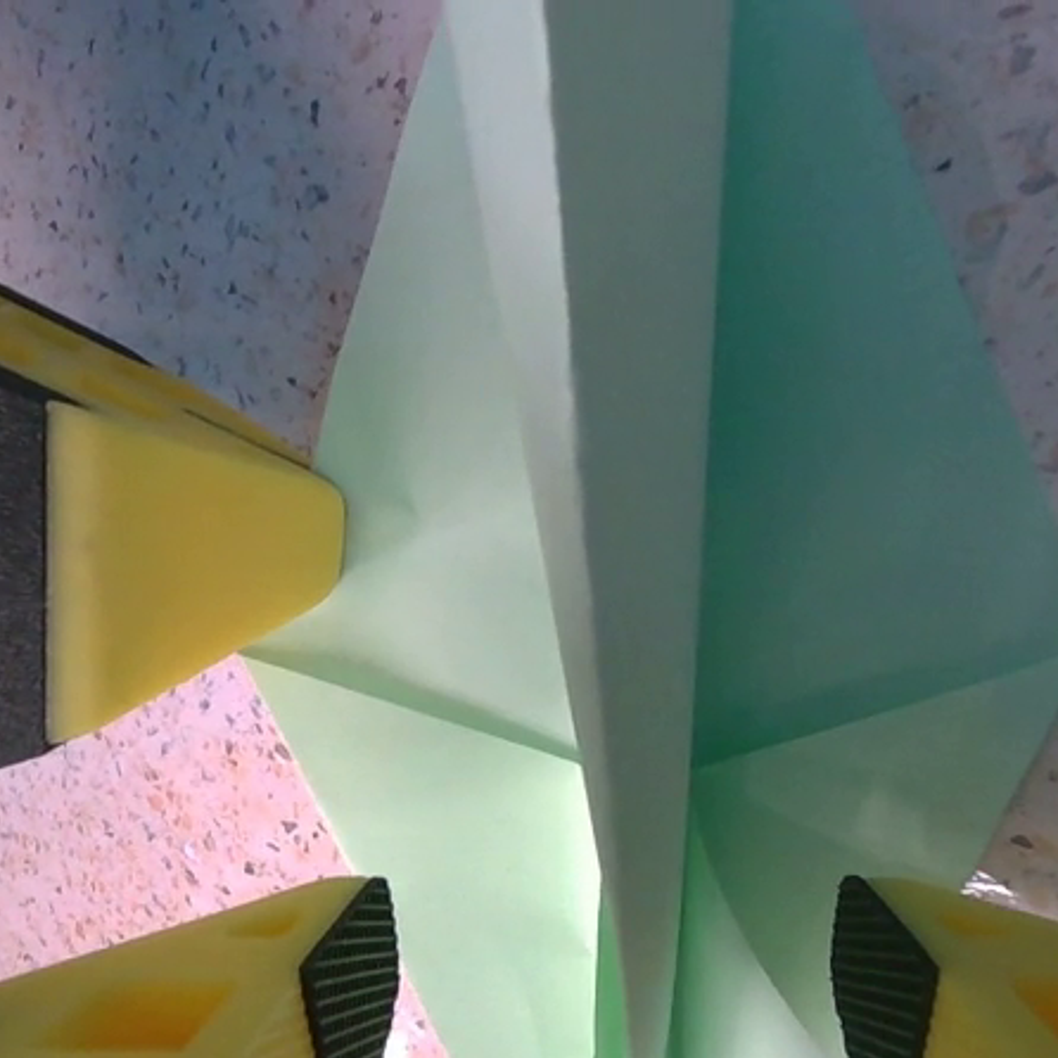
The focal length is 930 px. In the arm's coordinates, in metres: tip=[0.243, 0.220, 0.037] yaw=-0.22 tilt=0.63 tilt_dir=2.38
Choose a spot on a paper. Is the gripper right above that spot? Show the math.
Paper: pixel (774, 558)
Where the gripper would land: (731, 826)
Error right in the image ≈ 0.005 m
Error up in the image ≈ 0.035 m
Image right, in the arm's axes = (cos(yaw), sin(yaw)) = (cos(-0.22), sin(-0.22)) = (0.976, -0.218)
Image up, in the arm's axes = (-sin(yaw), cos(yaw)) = (0.218, 0.976)
Move = error right × image right + error up × image up = 0.005 × (0.976, -0.218) + 0.035 × (0.218, 0.976) = (0.013, 0.033) m
Goal = tip + move = (0.243, 0.220) + (0.013, 0.033) = (0.256, 0.253) m
Length of the move = √(0.013² + 0.033²) = 0.035 m
Lined up (within 0.02 m)? 0.035 ≥ 0.02, so no
